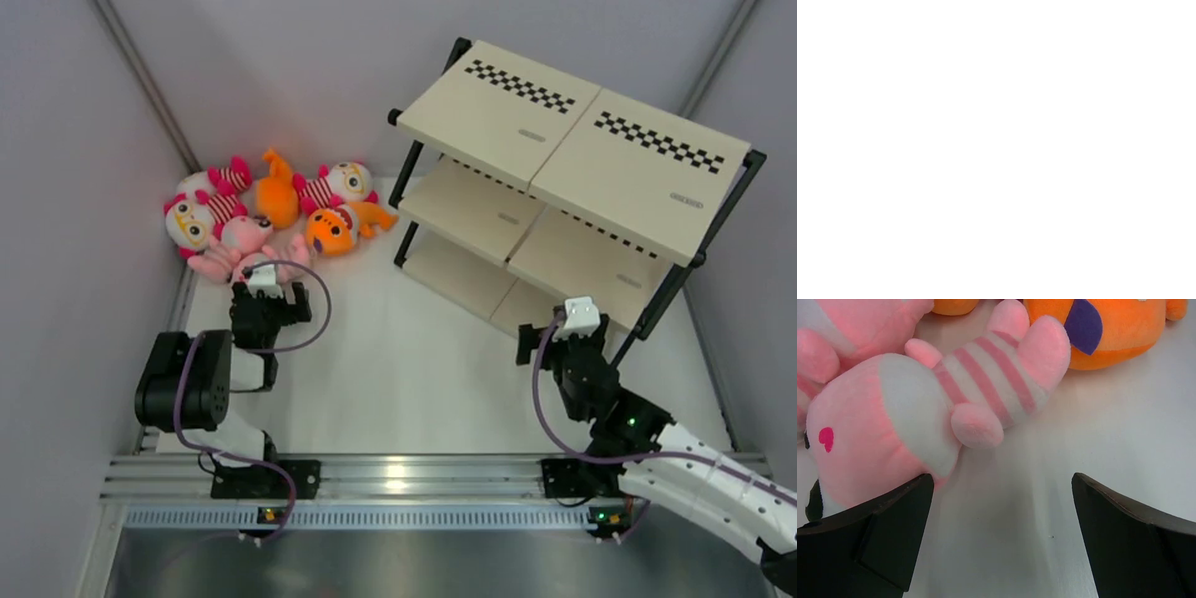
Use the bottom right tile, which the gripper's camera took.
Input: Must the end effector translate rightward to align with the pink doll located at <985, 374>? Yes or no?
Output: no
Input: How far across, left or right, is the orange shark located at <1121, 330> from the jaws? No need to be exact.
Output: Probably 87 millimetres right.
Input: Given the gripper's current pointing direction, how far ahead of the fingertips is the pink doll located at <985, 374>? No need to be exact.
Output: Estimated 57 millimetres.
